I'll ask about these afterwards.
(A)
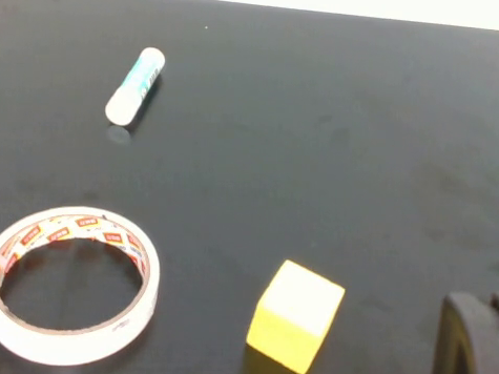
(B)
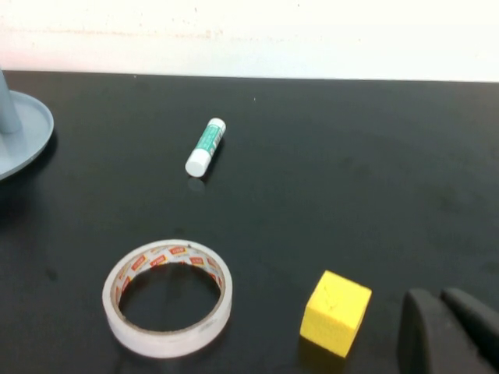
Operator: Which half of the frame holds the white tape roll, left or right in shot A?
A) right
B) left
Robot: B) left
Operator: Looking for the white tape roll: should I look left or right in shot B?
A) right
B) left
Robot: B) left
